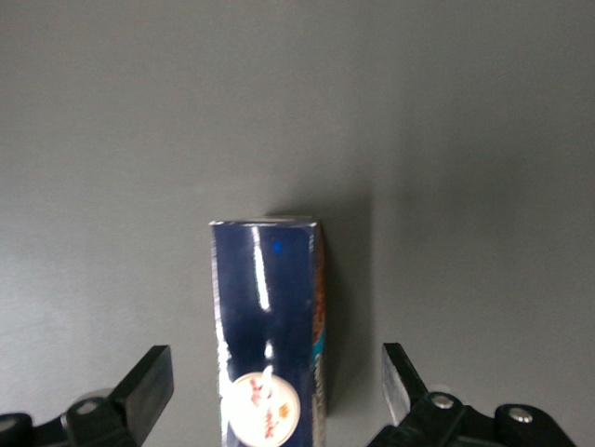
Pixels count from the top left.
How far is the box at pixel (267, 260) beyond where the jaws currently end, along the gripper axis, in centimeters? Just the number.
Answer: 2.5
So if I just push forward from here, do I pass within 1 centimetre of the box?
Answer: Nope.
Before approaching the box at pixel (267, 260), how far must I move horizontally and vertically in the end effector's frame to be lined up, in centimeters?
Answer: 0.4 to the left, then 3.3 up
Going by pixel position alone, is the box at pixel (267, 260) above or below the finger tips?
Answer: Above.
